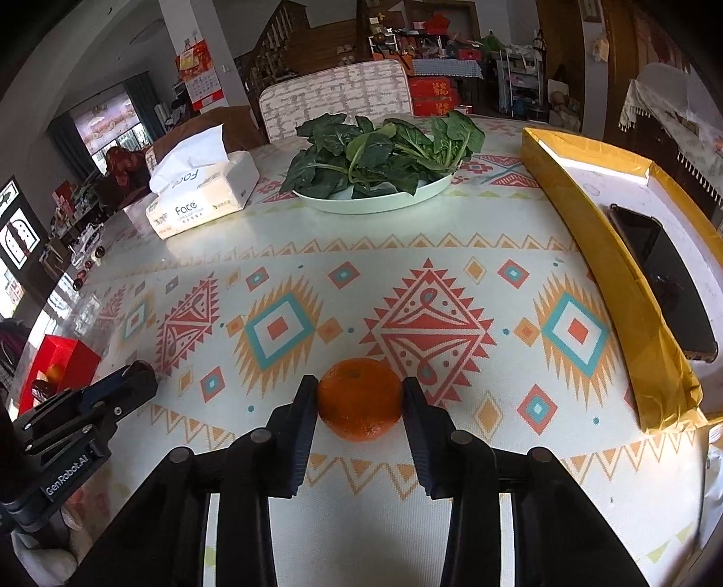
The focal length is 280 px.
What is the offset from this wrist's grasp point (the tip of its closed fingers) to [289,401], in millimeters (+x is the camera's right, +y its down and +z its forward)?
(-36, 10, 8)

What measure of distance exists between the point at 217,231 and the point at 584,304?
34.1 cm

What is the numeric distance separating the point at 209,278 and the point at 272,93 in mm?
664

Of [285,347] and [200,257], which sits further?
[200,257]

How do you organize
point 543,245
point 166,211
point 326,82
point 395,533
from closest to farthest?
point 395,533
point 543,245
point 166,211
point 326,82

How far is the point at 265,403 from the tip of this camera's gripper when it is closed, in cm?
5.3

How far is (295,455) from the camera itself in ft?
0.227

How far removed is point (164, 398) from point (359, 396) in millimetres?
149

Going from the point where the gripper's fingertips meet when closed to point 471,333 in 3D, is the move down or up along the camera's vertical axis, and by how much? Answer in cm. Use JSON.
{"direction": "up", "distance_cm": 2.5}

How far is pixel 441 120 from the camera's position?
0.605ft

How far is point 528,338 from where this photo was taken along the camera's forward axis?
5.06 inches

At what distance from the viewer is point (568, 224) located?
0.165 m

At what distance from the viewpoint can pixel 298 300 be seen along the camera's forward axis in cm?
17.9

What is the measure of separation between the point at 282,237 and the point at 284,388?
14.0 centimetres

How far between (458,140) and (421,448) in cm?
22.6

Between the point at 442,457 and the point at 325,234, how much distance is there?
0.190 m

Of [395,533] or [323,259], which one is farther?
[323,259]

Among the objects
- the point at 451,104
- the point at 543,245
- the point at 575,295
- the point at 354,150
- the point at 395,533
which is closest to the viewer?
the point at 395,533

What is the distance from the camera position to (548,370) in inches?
4.52

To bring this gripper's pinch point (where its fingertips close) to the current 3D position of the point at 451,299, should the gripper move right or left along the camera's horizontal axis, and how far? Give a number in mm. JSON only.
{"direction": "right", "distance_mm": 54}

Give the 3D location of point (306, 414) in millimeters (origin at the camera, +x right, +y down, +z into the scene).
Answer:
(-17, 35, 89)

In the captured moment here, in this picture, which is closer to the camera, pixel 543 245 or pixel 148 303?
pixel 543 245

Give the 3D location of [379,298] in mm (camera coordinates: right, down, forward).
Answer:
(14, -8, 166)

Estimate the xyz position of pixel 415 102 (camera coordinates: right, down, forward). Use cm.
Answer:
(41.1, -146.1, 150.0)

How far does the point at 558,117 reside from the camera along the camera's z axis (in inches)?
69.72

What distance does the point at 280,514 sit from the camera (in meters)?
0.101

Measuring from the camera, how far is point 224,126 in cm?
61.0
